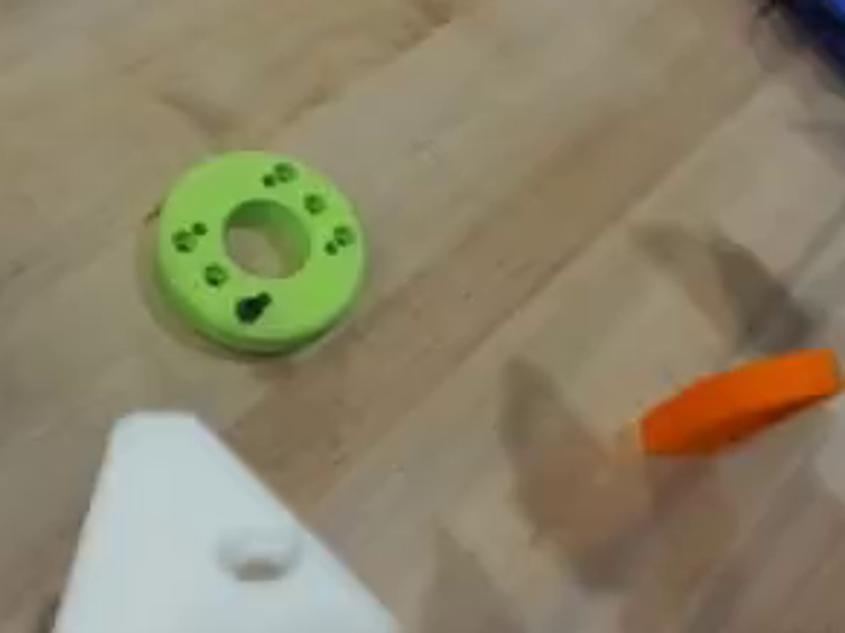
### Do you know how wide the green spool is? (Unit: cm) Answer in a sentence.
A grasp on the green spool requires a jaw opening of about 8.6 cm.

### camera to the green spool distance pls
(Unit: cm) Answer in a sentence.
From the viewpoint of this photo, the green spool is 42.4 cm away.

